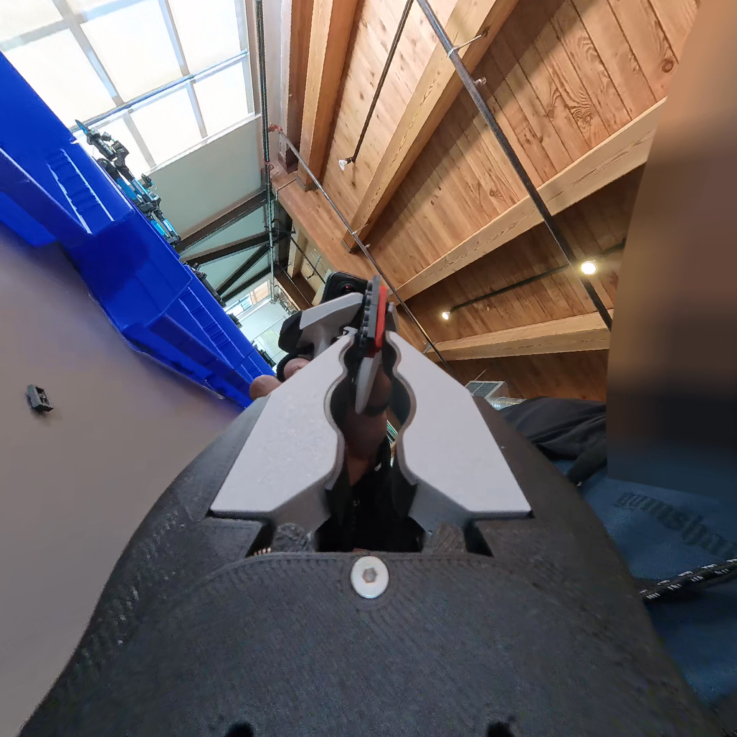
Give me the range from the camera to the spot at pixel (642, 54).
1.67 m
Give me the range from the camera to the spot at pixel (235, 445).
0.08 m
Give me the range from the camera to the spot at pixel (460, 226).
3.43 m
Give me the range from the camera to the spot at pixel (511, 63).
2.14 m
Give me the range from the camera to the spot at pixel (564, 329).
2.96 m
